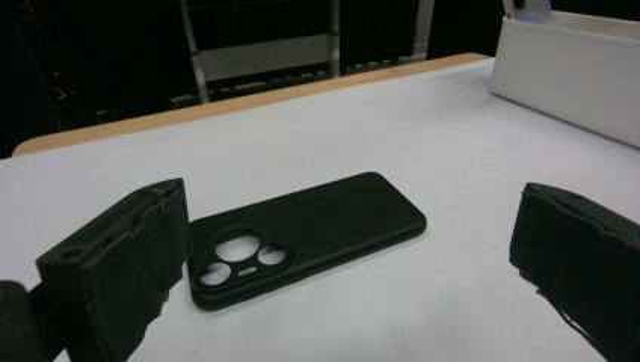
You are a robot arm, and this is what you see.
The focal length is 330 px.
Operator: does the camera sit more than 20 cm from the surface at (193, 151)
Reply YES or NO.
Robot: YES
